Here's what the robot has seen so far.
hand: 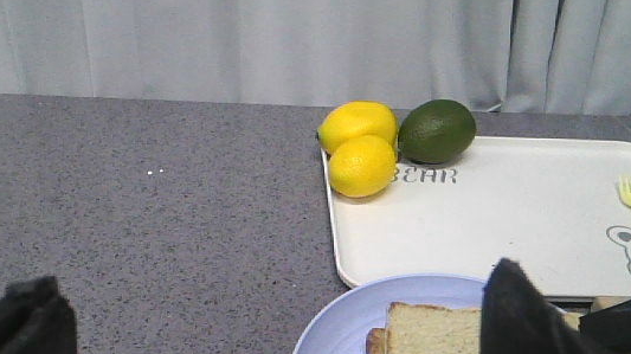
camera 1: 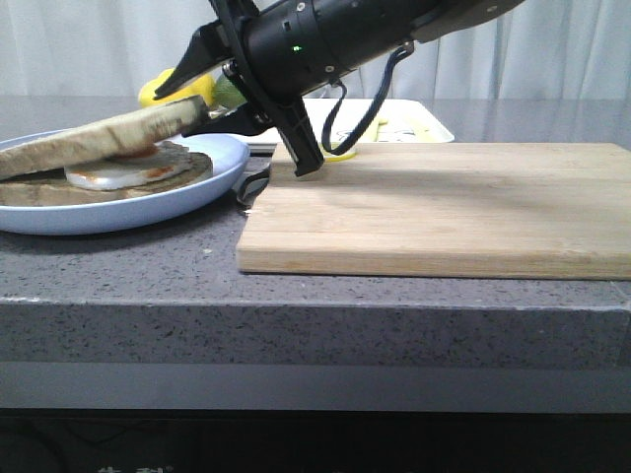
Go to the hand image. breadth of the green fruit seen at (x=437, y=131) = 80 mm
